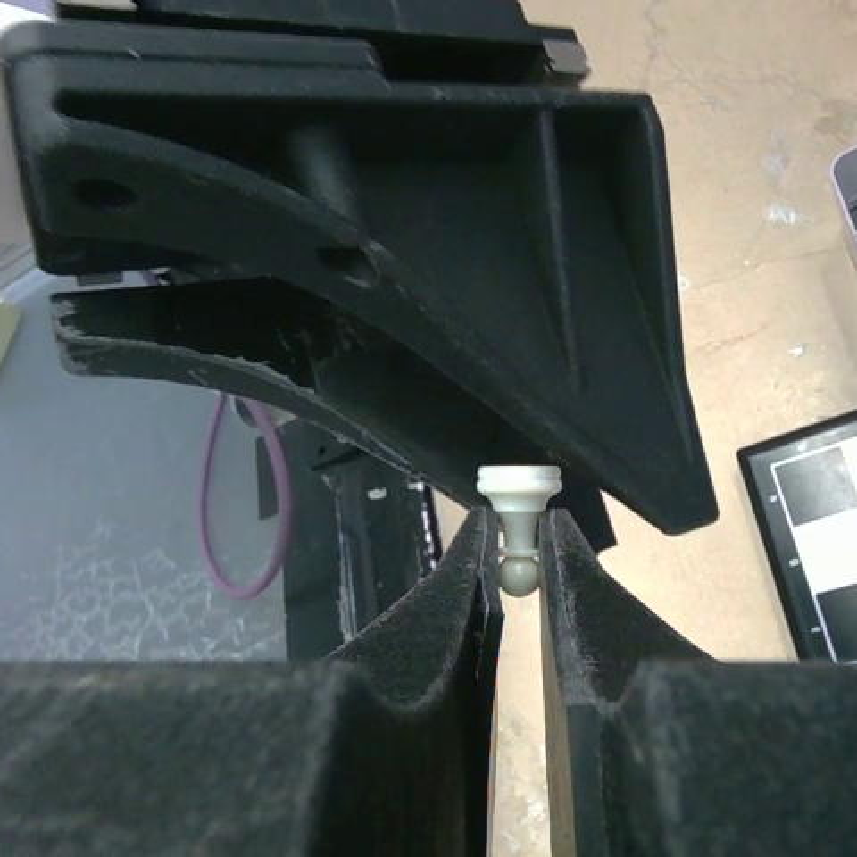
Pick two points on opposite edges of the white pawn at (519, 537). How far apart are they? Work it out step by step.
Actual span ≈ 2.4 cm
Opposite edges: (519, 466), (519, 597)
Span in pixels = 597 - 466 = 131 px
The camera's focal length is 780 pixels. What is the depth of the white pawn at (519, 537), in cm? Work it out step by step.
Depth = focal length · actual span / span in pixels = 780 · 2.4 / 131 = 14.3 cm
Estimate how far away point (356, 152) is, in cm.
12.3
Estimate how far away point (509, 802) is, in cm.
38.5
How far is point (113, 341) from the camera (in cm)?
14.6
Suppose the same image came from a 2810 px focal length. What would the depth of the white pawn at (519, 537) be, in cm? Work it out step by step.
Depth = focal length · actual span / span in pixels = 2810 · 2.4 / 131 = 51.5 cm
